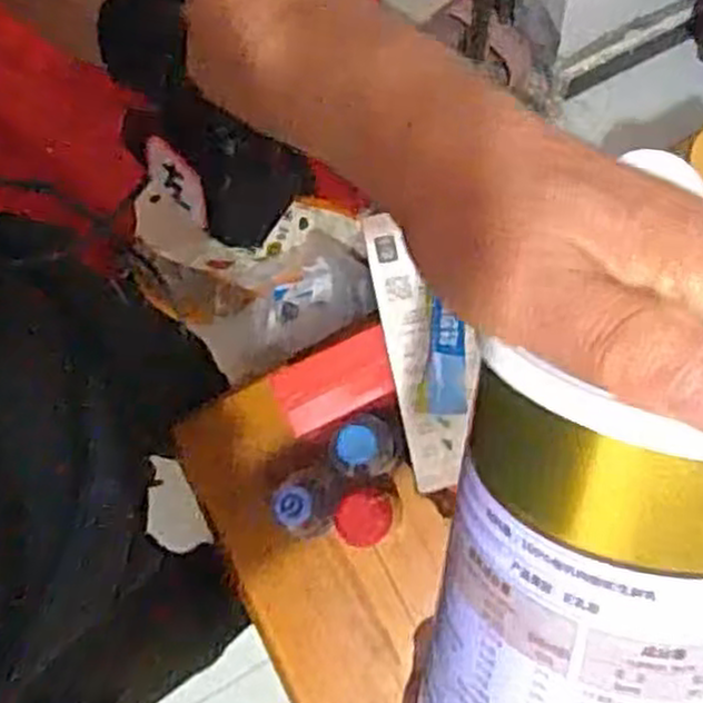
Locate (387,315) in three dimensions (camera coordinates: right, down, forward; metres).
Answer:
(0.035, -0.035, 0.765)

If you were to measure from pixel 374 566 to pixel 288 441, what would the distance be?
0.521ft

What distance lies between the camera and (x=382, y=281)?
0.770 meters

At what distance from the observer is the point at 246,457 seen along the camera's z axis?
939 mm

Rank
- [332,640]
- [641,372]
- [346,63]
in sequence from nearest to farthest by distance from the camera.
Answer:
[641,372] < [346,63] < [332,640]

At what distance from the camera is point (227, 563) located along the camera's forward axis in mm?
927

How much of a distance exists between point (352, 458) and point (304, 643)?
25.9cm

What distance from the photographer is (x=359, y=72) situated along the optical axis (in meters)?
0.231

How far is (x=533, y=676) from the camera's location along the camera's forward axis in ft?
0.730

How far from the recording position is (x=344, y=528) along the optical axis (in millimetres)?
749

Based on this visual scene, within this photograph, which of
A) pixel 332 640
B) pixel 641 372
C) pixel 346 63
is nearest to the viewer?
pixel 641 372

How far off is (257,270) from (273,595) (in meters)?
0.537

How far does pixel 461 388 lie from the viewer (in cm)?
73.0

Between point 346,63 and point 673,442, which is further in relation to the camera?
point 346,63

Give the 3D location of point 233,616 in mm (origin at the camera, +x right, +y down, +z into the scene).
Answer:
(-114, 269, 956)

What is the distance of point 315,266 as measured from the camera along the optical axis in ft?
4.088

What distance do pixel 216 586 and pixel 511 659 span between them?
0.731 meters

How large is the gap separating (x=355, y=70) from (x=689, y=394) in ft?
0.421

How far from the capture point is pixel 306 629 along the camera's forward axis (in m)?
0.905

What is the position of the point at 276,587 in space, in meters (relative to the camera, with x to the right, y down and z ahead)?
(-0.068, 0.234, 0.922)

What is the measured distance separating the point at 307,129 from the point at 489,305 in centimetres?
8.2

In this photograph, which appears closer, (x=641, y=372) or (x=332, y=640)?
(x=641, y=372)
